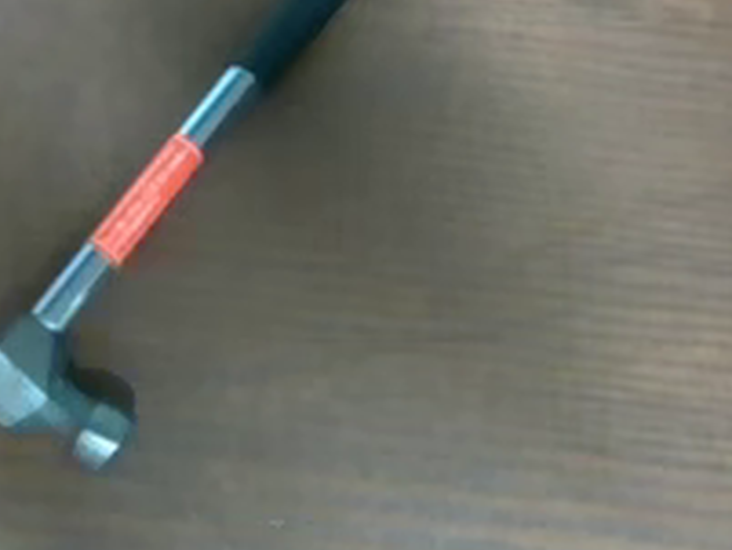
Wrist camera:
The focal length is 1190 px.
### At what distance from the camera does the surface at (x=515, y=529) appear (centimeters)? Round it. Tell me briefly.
Looking through the camera, the surface at (x=515, y=529) is about 29 centimeters away.

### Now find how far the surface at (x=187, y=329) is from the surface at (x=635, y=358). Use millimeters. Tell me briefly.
Straight-line distance, the surface at (x=635, y=358) to the surface at (x=187, y=329): 113 millimeters.

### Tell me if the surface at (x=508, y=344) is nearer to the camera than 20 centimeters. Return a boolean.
false

